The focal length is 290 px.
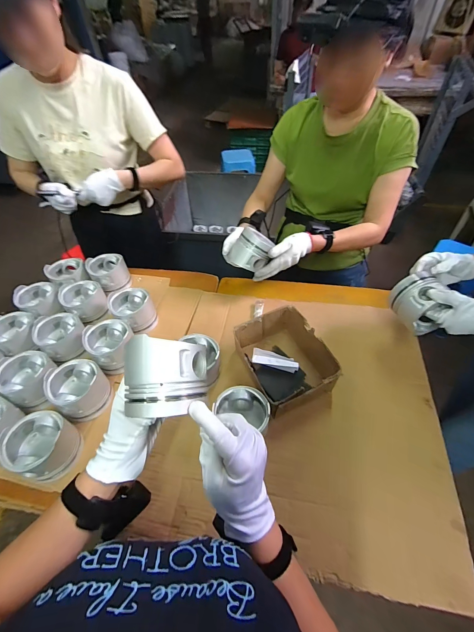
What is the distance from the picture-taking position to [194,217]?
6.887ft

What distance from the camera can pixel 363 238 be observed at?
2.657 feet

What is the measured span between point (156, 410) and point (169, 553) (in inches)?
5.45

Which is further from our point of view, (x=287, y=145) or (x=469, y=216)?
(x=469, y=216)

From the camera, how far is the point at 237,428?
0.329 metres

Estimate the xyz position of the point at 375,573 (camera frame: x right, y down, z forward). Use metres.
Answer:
(0.218, 0.406, 0.453)

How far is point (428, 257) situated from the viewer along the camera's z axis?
24.59 inches

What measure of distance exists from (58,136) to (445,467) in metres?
1.275

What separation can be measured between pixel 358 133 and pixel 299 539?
0.904 metres

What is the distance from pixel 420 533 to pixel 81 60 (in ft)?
4.457

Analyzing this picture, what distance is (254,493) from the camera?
0.320m

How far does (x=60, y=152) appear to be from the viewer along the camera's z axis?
0.884 metres

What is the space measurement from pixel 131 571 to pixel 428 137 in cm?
284.5

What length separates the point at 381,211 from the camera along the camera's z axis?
802 millimetres

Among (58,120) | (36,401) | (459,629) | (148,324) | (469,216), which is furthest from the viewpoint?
(469,216)

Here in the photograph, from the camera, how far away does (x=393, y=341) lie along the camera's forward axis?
27.26 inches

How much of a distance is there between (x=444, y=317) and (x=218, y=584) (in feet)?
1.746

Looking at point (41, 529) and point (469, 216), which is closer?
point (41, 529)

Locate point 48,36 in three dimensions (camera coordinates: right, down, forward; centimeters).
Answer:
(-46.3, -68.6, 71.0)

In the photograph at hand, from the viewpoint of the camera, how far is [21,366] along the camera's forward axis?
64.4cm

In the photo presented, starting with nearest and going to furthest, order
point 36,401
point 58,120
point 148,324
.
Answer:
point 36,401
point 148,324
point 58,120

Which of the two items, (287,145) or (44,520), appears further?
(287,145)

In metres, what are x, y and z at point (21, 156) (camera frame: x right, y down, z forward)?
(-0.710, -0.528, 0.956)
